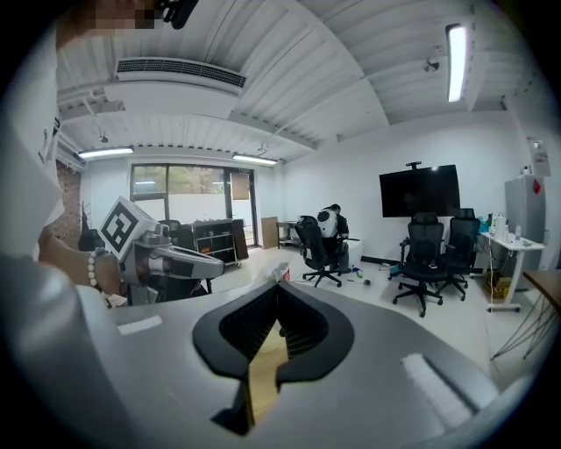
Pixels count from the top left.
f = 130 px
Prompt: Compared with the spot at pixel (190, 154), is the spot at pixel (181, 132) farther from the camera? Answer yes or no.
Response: no

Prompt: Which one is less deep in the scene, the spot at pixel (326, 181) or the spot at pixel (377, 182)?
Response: the spot at pixel (377, 182)

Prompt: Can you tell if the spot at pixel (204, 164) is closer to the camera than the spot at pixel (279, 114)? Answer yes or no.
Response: no

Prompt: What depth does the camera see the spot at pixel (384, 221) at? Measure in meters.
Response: 2.20m

